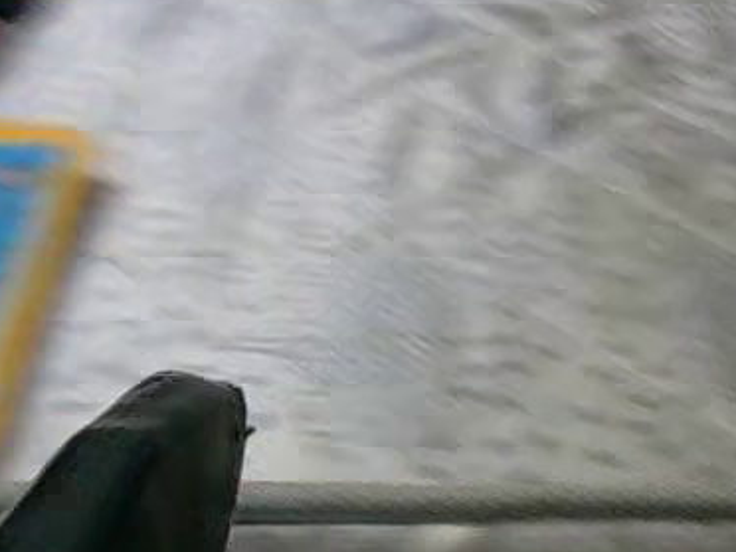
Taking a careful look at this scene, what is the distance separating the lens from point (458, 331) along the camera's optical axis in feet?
0.96

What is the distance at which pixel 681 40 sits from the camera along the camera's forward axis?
1.694ft

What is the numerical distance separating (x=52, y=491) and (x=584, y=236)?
0.983 ft

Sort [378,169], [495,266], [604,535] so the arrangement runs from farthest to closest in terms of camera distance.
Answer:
[378,169] > [495,266] > [604,535]

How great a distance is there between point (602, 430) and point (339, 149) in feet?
0.64

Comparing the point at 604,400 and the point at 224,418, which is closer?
the point at 224,418

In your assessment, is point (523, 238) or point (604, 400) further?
point (523, 238)

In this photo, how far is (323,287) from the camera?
0.31m

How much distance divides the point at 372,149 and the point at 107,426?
12.73 inches

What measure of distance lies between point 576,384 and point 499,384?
0.03 metres

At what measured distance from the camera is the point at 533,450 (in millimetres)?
249

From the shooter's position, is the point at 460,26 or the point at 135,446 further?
the point at 460,26

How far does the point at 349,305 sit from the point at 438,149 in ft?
0.41

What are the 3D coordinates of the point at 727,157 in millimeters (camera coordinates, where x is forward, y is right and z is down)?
(402, 186, -62)

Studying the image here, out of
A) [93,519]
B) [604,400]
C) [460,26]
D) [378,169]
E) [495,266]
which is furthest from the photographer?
[460,26]

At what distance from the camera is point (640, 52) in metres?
0.50

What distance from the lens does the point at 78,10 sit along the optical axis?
50.1 cm

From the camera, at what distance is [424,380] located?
27.2cm

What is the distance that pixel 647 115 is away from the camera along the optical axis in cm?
43.2

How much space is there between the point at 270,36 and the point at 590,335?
288 millimetres

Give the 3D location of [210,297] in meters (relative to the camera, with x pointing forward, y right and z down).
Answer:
(0.304, -0.057, 0.009)

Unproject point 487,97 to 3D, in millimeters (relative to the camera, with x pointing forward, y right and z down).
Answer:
(440, 66, -96)

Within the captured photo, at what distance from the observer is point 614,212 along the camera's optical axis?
1.170 feet
